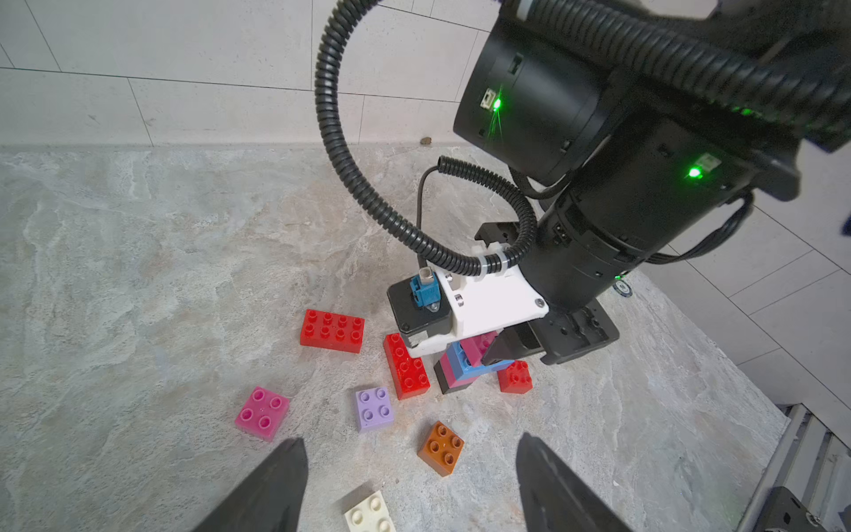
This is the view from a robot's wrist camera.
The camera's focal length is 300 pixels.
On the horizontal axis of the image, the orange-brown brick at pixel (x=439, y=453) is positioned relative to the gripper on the right.
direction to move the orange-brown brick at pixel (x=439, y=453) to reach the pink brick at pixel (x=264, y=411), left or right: left
